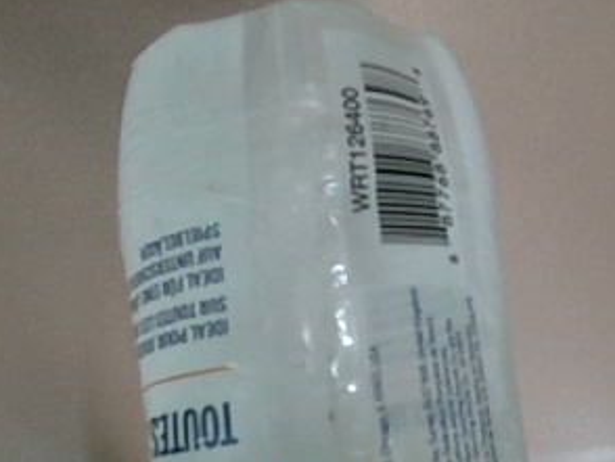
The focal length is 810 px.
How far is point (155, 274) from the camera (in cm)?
12.7
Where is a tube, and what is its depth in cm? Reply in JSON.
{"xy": [327, 419], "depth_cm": 12.0}
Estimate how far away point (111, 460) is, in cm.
39.7
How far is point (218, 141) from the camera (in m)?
0.127
